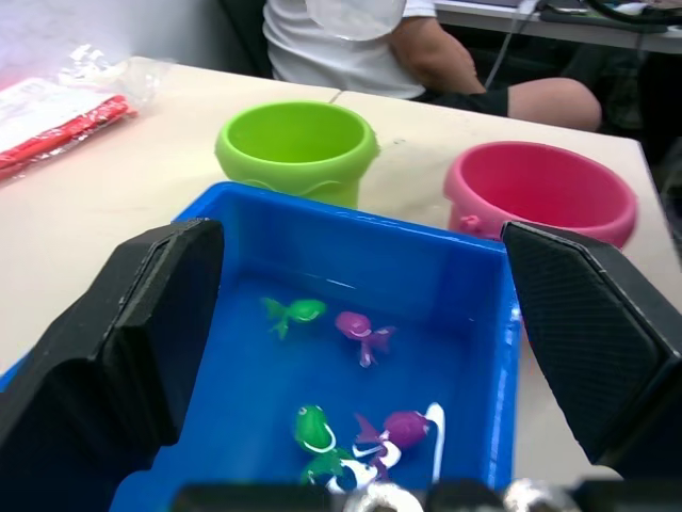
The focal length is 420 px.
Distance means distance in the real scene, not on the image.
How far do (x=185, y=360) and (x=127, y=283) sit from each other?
0.017 meters

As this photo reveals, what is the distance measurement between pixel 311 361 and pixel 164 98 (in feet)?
1.686

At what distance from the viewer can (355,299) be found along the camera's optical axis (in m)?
0.274

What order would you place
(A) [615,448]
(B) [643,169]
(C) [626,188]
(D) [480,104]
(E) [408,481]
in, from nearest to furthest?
(A) [615,448] → (E) [408,481] → (C) [626,188] → (B) [643,169] → (D) [480,104]

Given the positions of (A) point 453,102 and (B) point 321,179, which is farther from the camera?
(A) point 453,102

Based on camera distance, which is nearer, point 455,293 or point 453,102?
point 455,293

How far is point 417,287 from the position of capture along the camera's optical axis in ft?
0.833

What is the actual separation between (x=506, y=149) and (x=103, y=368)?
0.308 meters

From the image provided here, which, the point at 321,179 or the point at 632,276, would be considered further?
the point at 321,179

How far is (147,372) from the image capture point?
6.1 centimetres

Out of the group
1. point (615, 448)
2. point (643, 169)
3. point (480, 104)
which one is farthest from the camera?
point (480, 104)

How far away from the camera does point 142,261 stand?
6.7 cm

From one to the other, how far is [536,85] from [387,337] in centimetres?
78.4

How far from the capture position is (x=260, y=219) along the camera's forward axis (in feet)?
0.890

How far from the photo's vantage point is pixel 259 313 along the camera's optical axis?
282mm

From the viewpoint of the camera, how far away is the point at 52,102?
52.9 cm

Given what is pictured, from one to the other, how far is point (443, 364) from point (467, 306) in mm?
37

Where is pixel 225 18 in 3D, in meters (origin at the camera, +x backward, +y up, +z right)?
(-0.919, 0.518, -0.253)

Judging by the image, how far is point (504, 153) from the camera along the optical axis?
306mm

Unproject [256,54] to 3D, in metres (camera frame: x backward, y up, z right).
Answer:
(-0.949, 0.450, -0.190)

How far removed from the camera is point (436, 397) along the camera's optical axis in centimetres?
23.2

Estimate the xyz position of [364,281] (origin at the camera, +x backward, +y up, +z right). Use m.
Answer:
(-0.265, -0.018, 0.016)

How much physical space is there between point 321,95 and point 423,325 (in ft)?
1.492
